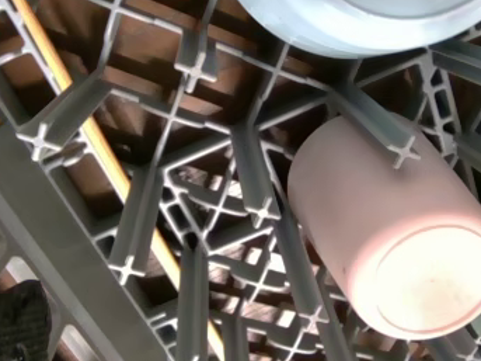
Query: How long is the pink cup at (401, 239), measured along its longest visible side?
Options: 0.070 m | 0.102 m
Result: 0.102 m
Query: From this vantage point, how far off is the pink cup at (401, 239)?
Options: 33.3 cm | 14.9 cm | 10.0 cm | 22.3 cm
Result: 14.9 cm
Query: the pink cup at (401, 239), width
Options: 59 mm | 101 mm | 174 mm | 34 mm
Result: 59 mm
